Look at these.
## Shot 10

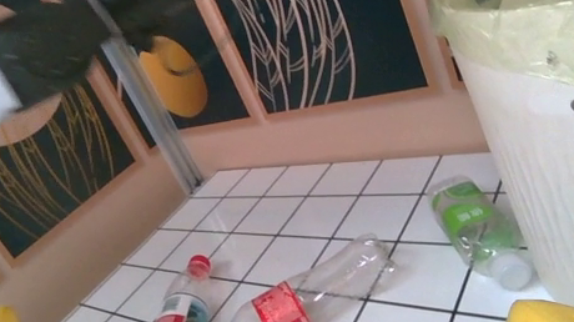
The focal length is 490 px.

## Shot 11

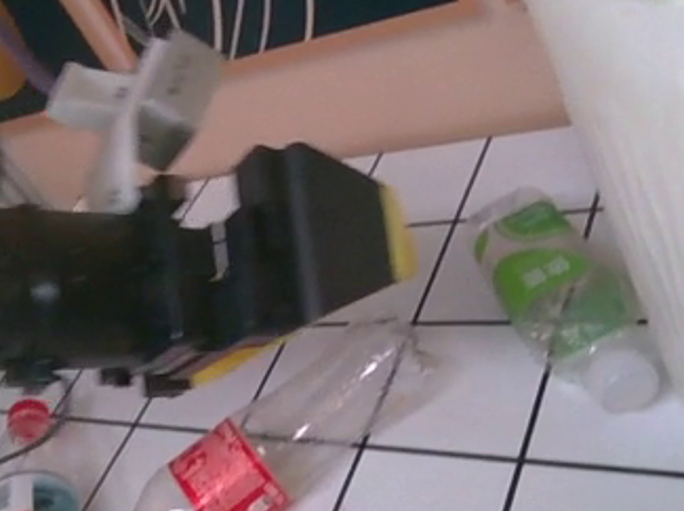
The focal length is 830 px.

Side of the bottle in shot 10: right.
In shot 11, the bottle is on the right.
